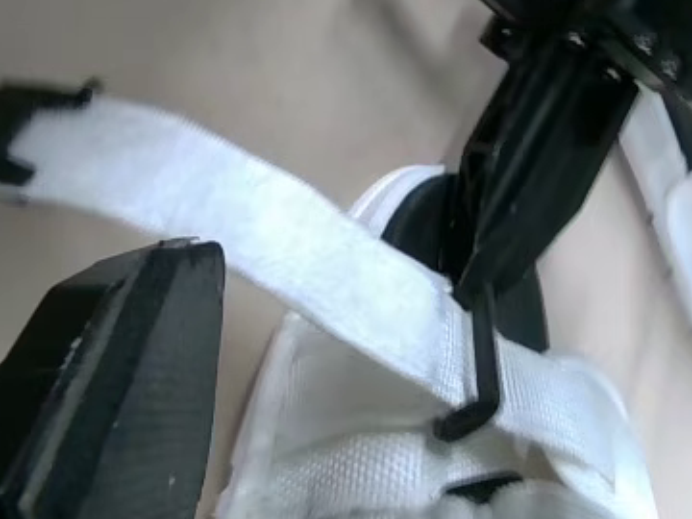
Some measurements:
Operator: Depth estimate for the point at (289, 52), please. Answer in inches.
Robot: Its depth is about 7.5in.
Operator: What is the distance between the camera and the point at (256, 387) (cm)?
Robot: 16.6cm.
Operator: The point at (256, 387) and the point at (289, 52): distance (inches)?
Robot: It comes to 3.3in.
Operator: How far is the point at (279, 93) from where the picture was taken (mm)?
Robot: Approximately 188mm.
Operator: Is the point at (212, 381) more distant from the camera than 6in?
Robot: no
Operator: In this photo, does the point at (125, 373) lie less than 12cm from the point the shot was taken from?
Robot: yes
